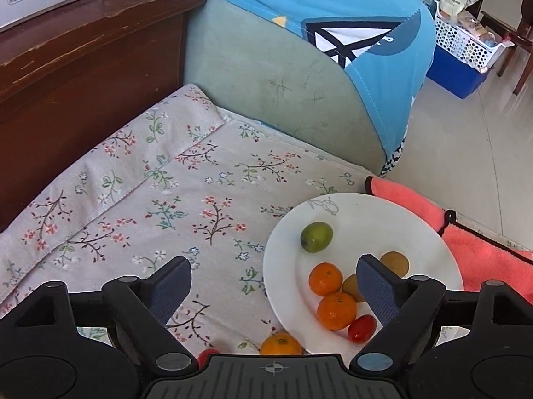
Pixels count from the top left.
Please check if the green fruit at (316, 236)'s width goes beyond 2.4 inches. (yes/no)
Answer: No.
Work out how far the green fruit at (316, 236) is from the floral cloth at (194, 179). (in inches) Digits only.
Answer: 6.1
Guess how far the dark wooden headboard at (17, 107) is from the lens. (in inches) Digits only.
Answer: 8.7
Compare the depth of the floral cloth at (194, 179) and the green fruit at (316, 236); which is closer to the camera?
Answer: green fruit
